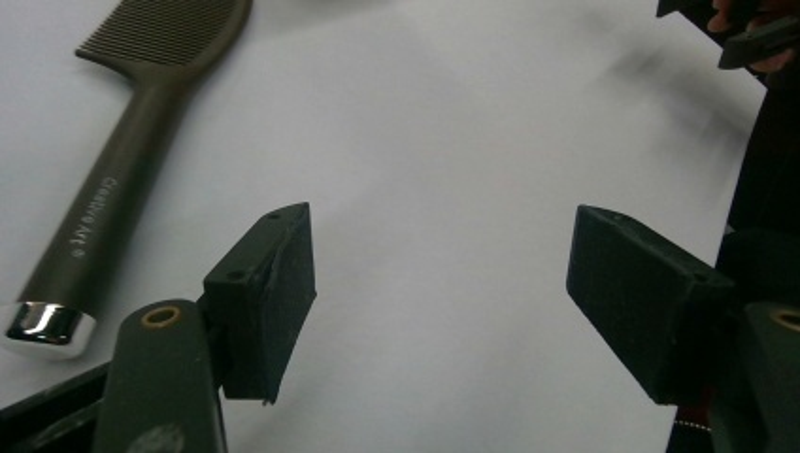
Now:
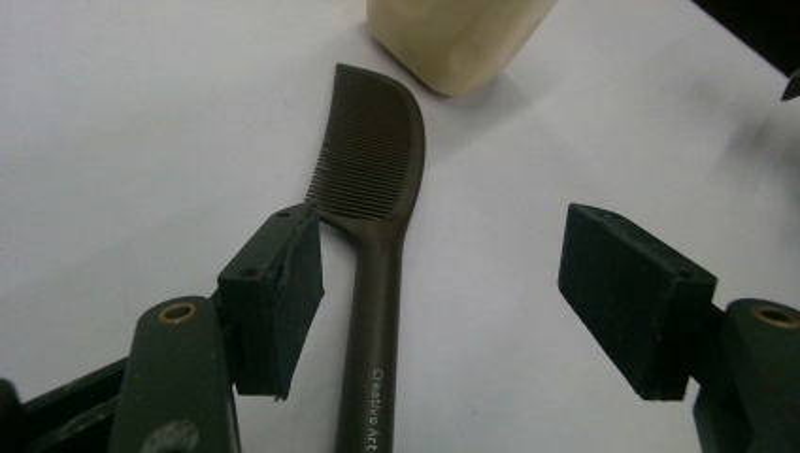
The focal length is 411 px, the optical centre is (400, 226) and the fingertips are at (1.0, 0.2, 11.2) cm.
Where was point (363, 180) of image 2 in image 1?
[164, 28]
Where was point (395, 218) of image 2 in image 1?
[191, 66]
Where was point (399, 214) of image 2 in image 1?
[197, 64]
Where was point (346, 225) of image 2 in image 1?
[128, 67]
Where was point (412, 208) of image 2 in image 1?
[216, 64]
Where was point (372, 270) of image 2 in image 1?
[143, 105]
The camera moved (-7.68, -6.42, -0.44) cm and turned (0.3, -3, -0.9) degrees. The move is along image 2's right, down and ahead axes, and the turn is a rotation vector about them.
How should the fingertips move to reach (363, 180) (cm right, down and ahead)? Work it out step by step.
Match in image 1: (164, 28)
Lens distortion: small
With the camera's turn undone = (164, 28) rotated by (-0.3, 3, 0.9) degrees = (195, 33)
Disparity in x = 195 - 363 = -168 px
Pixels from centre = 195 - 400 = -205 px
Depth = (focal length * move right - pixels from centre * move ahead) / disparity = (411 * (-7.68) - (-205) * (-0.44)) / (-168) = (-3156.48 - 90.2) / (-168) = -3246.68 / (-168) = 19.3 cm
Right of the camera = (x - centre x) * depth / focal length = (363 - 400) * 19.3 / 411 = -1.7 cm
Down from the camera = (y - centre y) * depth / focal length = (180 - 226) * 19.3 / 411 = -2.2 cm
From the fingertips = (right, down, depth) - fingertips = (-1.7, -2.2, 19.3) - (1.0, 0.2, 11.2) = (-2.7, -2.4, 8.1) cm
If I closed now, would that point be between the fingertips? no
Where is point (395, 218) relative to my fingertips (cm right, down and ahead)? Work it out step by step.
Match in image 1: (191, 66)
Lens distortion: small
With the camera's turn undone = (191, 66) rotated by (-0.3, 3, 0.9) degrees = (220, 69)
Disparity in x = 220 - 395 = -175 px
Pixels from centre = 220 - 400 = -180 px
Depth = (focal length * move right - pixels from centre * move ahead) / disparity = (411 * (-7.68) - (-180) * (-0.44)) / (-175) = (-3156.48 - 79.2) / (-175) = -3235.68 / (-175) = 18.5 cm
Right of the camera = (x - centre x) * depth / focal length = (395 - 400) * 18.5 / 411 = -0.2 cm
Down from the camera = (y - centre y) * depth / focal length = (218 - 226) * 18.5 / 411 = -0.4 cm
From the fingertips = (right, down, depth) - fingertips = (-0.2, -0.4, 18.5) - (1.0, 0.2, 11.2) = (-1.2, -0.6, 7.3) cm
If I closed now, would that point be between the fingertips? no
